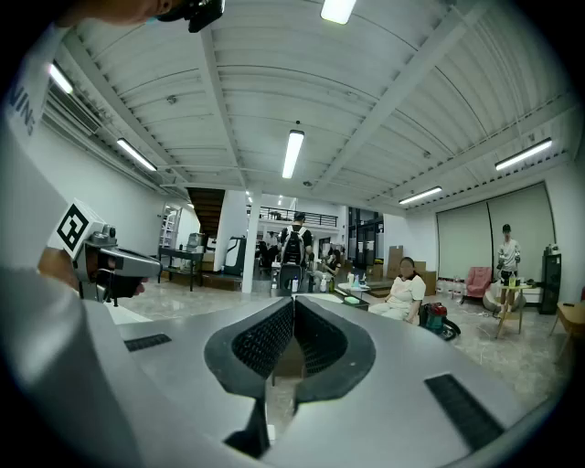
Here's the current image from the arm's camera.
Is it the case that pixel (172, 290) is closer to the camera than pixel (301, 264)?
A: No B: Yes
A
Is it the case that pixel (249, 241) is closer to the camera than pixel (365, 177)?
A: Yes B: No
B
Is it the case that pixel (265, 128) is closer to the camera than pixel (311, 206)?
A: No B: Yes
B
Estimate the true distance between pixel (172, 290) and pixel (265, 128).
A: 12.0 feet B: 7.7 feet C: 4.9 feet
A
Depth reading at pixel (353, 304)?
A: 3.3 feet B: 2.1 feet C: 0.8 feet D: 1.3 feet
A
